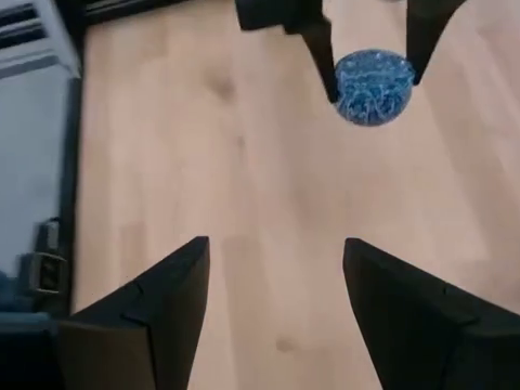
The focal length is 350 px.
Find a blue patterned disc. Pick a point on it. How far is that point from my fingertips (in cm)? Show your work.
Where the fingertips would meet: at (281, 253), depth ≈ 10.9 cm
Blue patterned disc: at (375, 74), depth ≈ 27.6 cm
Forward = object depth − fingertip depth = 27.6 − 10.9 = 16.7 cm
Right of the fingertips ≈ 9.0 cm
Down from the fingertips ≈ -11.2 cm
Total distance = √(forward² + right² + down²) = √(16.7² + 9.0² + (-11.2)²) = 22.0 cm
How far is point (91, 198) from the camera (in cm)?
47.0
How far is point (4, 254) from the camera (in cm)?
45.8
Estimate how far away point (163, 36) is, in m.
0.556
